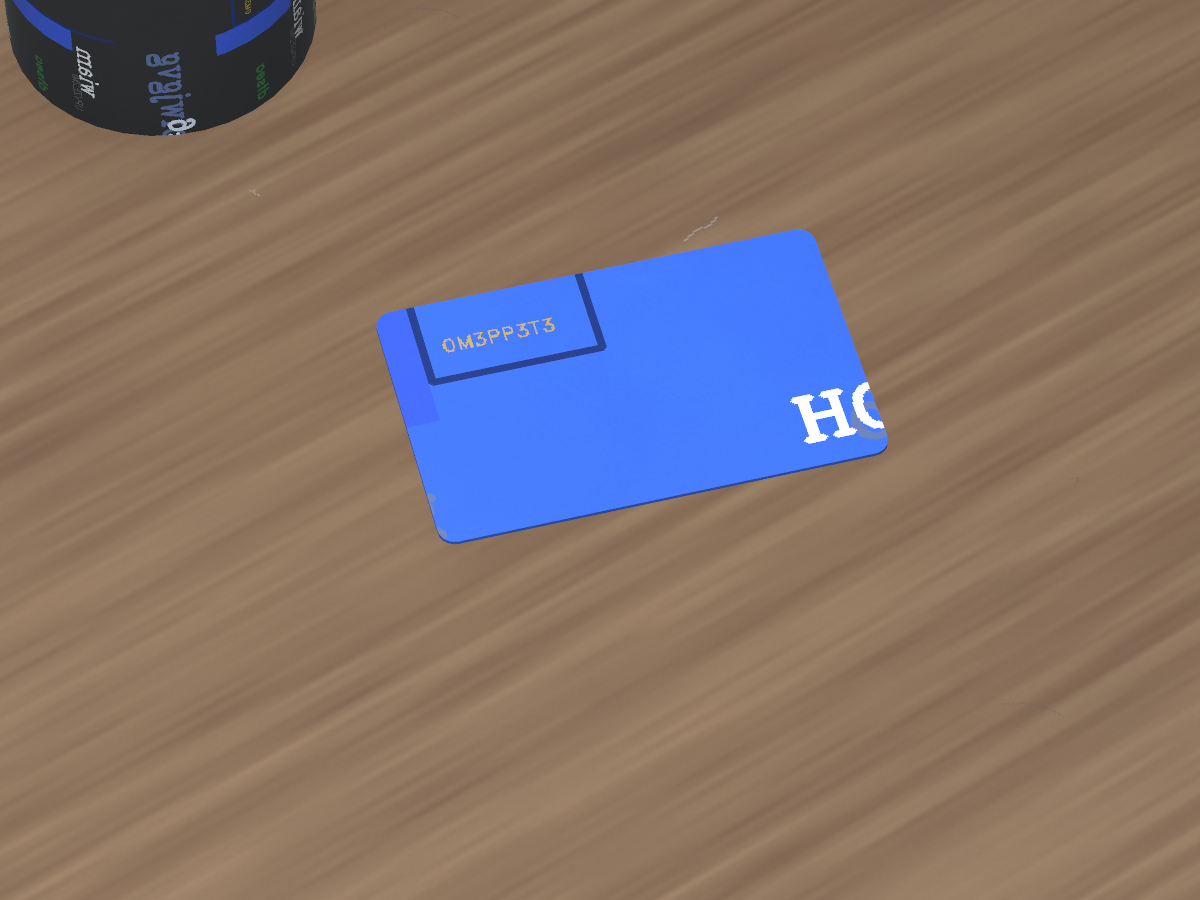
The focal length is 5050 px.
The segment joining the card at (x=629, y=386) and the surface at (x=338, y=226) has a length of 67 millimeters.
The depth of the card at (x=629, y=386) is 944 millimeters.
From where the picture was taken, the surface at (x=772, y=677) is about 908 millimeters away.
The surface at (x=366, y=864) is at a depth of 884 millimeters.
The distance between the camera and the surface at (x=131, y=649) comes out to 909 millimeters.
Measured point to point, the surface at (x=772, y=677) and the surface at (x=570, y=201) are 114 millimeters apart.
